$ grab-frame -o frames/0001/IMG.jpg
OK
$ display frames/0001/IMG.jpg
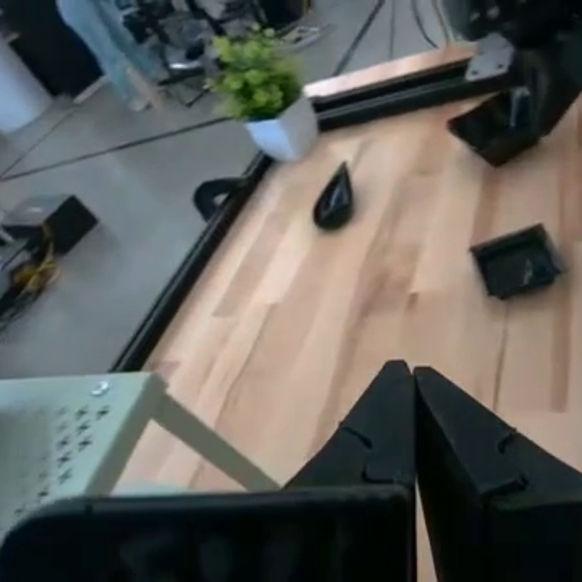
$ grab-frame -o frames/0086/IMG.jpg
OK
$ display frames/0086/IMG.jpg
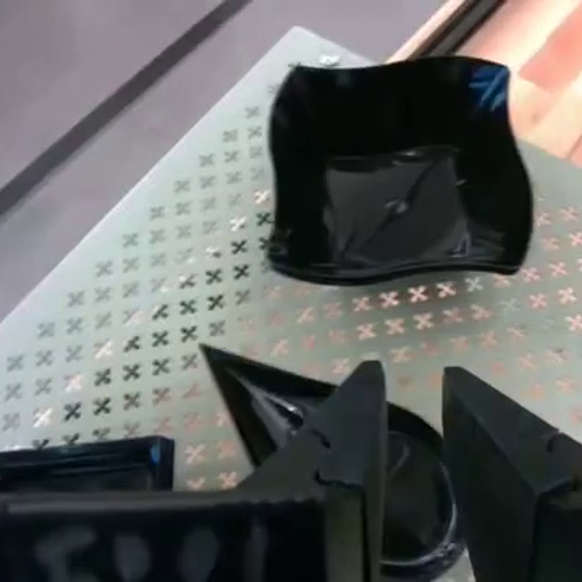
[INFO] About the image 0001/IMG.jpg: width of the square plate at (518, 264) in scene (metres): 0.06
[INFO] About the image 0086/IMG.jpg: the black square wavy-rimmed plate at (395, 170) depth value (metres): 0.22
